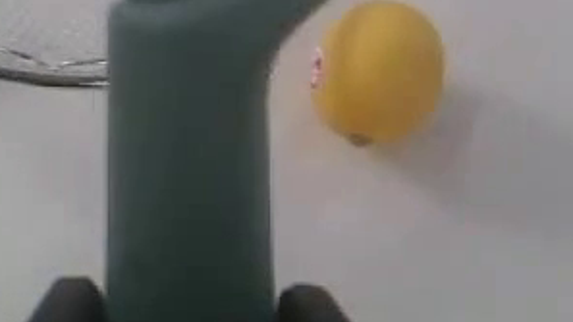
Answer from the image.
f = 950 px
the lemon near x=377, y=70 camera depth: 39.3 centimeters.
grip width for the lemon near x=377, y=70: 5.5 centimeters.
